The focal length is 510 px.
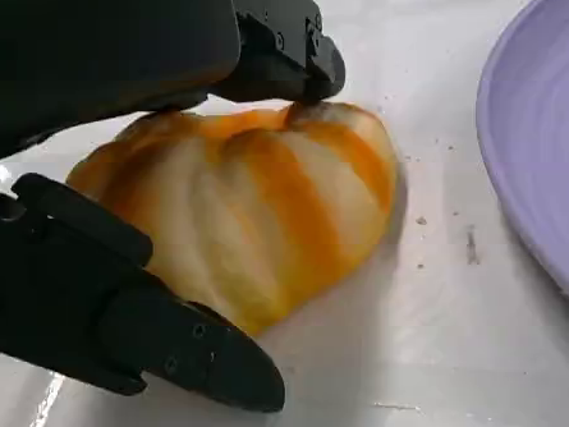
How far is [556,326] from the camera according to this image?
12.8cm

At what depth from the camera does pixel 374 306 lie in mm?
144

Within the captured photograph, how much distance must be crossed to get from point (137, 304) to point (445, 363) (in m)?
0.080

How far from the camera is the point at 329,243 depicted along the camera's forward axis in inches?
5.46

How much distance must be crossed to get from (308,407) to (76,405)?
0.071m

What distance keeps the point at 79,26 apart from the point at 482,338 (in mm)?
116

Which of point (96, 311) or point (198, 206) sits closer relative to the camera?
point (96, 311)

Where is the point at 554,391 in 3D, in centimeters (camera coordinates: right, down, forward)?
(6.1, 4.1, 11.8)

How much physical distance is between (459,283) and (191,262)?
0.243ft

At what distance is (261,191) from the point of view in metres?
0.133

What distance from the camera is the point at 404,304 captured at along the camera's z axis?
14.2 cm

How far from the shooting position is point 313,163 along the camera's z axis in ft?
0.457

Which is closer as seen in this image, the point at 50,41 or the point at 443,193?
the point at 50,41

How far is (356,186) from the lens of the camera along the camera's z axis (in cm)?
14.3

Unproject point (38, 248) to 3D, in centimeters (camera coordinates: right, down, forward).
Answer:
(-4.1, 0.6, 8.1)

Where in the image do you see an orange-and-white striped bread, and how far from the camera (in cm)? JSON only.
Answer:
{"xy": [255, 205], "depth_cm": 13.2}

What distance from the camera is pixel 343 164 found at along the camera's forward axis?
0.143 meters

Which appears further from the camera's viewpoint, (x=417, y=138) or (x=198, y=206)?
(x=417, y=138)
